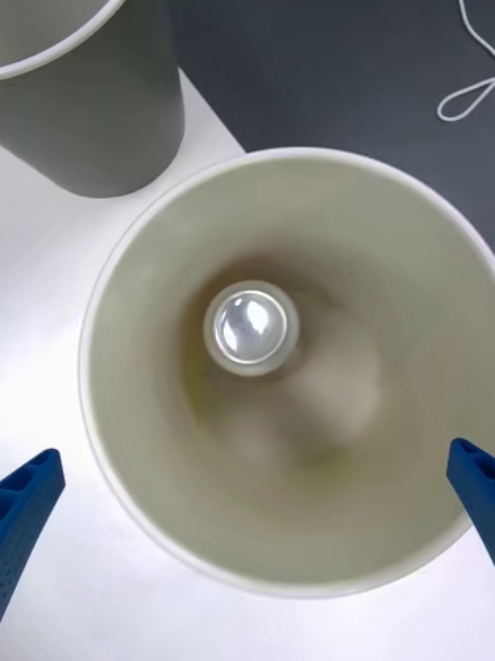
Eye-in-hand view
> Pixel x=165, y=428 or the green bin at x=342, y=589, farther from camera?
pixel x=165, y=428
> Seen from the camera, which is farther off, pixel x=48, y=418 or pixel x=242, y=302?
pixel x=48, y=418
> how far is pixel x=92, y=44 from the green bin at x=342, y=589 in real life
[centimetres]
30.8
